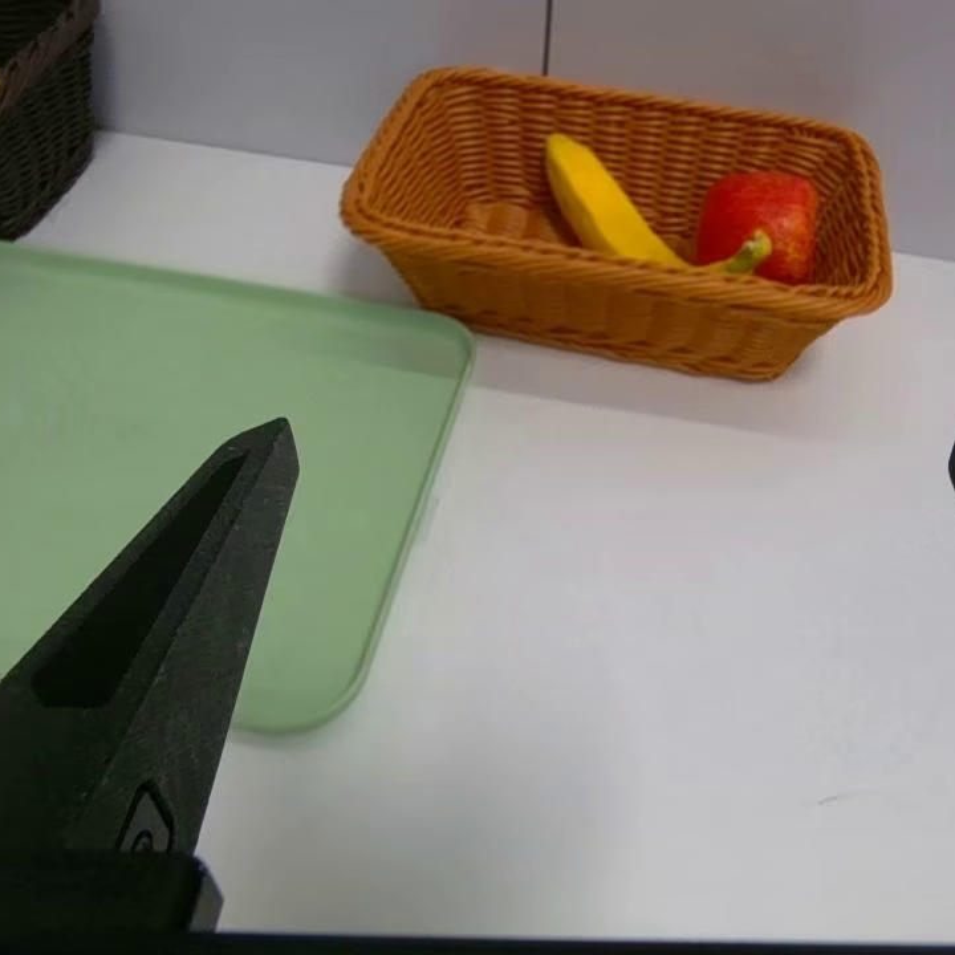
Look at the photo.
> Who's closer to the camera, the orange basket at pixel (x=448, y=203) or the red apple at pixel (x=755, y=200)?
The red apple.
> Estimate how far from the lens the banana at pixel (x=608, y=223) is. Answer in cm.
52.1 centimetres.
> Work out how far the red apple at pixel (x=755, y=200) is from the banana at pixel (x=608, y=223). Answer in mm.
91 millimetres.
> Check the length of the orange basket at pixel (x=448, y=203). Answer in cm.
29.0 centimetres.
